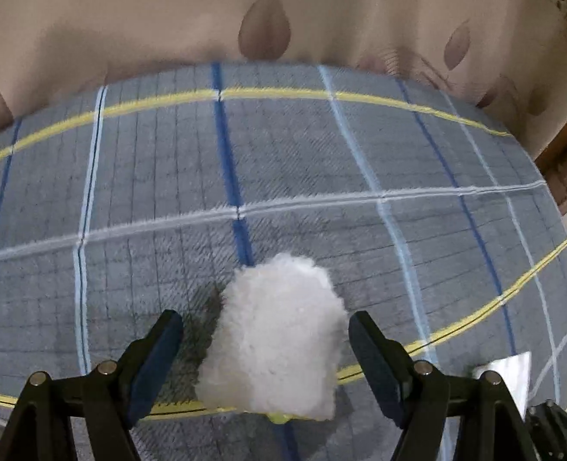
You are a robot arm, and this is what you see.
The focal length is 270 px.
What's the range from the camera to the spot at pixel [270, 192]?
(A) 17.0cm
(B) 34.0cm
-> (A) 17.0cm
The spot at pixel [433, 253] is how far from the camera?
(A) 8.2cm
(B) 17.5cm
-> (B) 17.5cm
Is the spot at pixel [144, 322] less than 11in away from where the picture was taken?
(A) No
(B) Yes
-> (B) Yes
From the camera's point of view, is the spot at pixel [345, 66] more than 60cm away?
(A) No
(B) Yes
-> (A) No
